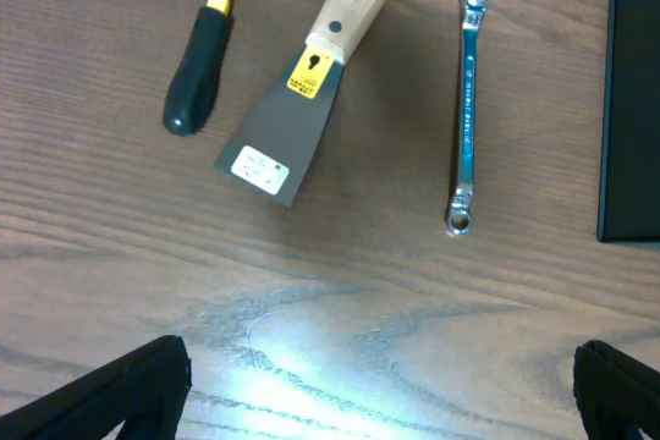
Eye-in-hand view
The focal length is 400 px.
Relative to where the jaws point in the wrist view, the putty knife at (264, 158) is 0.002 metres up.
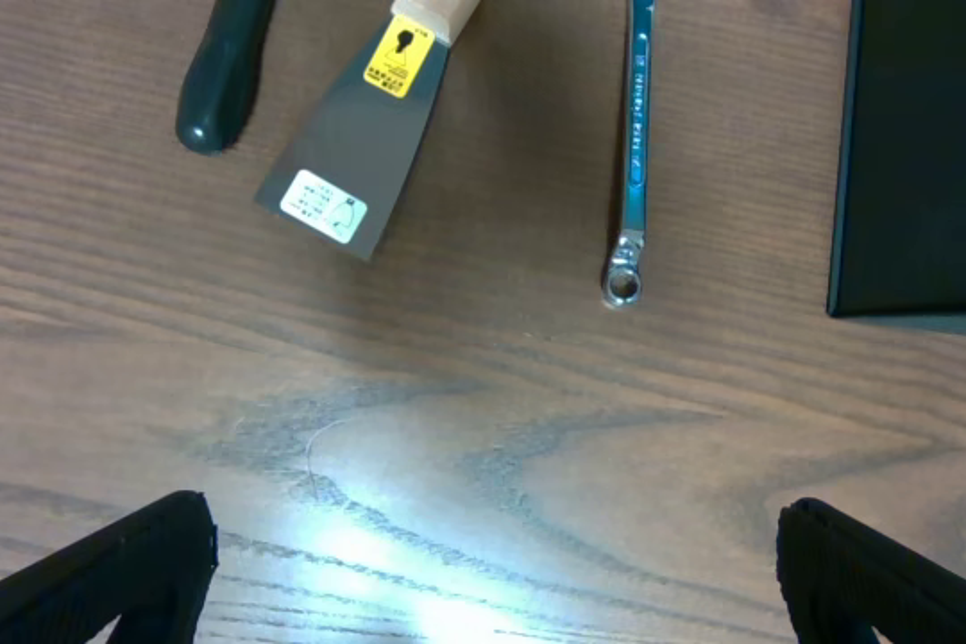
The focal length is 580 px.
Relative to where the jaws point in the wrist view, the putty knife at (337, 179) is 0.022 metres up.
